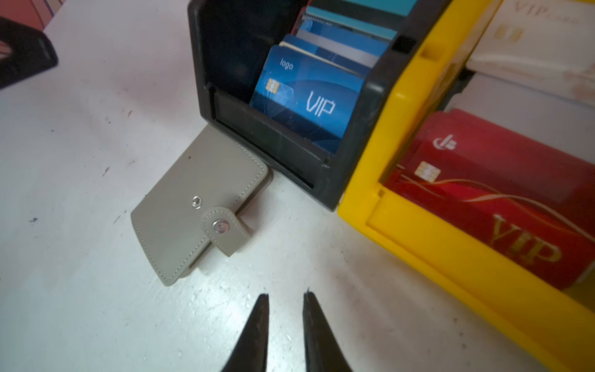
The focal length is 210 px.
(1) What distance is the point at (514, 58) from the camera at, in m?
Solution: 0.116 m
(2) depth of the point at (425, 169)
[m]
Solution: 0.121 m
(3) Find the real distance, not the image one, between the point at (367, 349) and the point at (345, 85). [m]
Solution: 0.151 m
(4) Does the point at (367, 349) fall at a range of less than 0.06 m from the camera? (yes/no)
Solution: no
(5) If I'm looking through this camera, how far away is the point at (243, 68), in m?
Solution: 0.154 m
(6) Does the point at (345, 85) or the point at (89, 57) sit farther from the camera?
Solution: the point at (89, 57)
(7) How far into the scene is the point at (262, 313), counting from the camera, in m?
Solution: 0.079 m
